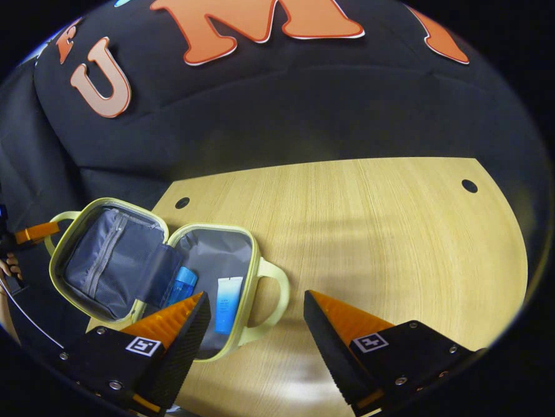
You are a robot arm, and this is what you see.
> Let me know the depth of the surface at (240,307). I need it in centimeters.
23.8 centimetres.
> For this image, determine the depth of the surface at (176,327). I need it in centimeters.
8.5 centimetres.
> At what distance from the camera does the surface at (224,62) appear (centimeters)?
29.7 centimetres.
> I'm trying to figure out if the surface at (313,343) or the surface at (190,130) is closer to the camera. Which?
The surface at (313,343).
> Looking at this photo, what's the depth of the surface at (252,185) (centimeters)?
56.1 centimetres.
> Quick check: how far is the surface at (224,62) from the surface at (313,343) (centimeters)?
59.4 centimetres.
> So how far away from us is the surface at (294,186) in this picture (centimeters)?
51.1 centimetres.
> Roughly how far is the surface at (190,130) from the surface at (294,186) in the actual scene (centimeters)?
33.1 centimetres.
